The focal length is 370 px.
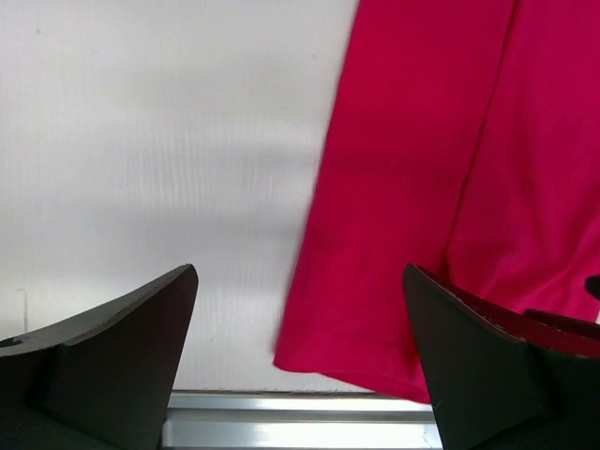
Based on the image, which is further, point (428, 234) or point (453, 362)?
point (428, 234)

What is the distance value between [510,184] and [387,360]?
0.145 m

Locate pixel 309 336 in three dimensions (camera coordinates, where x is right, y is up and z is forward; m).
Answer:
(0.011, -0.073, 0.250)

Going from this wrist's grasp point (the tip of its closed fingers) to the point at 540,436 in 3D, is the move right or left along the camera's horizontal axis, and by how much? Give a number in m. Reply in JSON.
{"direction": "right", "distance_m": 0.047}

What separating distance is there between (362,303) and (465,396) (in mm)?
156

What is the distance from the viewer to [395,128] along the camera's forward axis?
0.233 meters

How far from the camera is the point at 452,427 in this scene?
10.0 centimetres

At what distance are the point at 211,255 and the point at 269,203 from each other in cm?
5.2

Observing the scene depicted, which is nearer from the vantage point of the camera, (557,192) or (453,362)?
(453,362)

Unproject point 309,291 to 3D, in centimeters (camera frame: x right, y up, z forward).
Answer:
(1.1, -4.1, 24.6)

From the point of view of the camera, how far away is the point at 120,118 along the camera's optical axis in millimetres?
233

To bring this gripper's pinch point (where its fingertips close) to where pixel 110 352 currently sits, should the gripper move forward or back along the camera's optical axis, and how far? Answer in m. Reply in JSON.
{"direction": "back", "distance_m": 0.065}

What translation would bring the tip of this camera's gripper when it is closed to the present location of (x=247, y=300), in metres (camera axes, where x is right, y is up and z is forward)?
(-0.029, -0.031, 0.100)

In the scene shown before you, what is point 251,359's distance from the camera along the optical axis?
255 millimetres

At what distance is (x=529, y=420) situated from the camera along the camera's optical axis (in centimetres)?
6.5

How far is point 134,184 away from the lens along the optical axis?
0.238 metres

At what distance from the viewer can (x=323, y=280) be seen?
246 mm

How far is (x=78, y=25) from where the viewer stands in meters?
0.225

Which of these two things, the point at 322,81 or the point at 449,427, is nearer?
the point at 449,427

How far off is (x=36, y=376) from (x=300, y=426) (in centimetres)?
23.8

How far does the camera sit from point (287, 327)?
250 millimetres

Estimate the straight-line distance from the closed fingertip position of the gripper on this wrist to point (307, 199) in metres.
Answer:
0.100

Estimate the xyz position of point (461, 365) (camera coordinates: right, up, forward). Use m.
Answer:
(0.044, -0.035, 0.094)

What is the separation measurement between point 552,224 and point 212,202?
0.750 feet

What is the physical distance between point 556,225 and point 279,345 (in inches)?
8.06
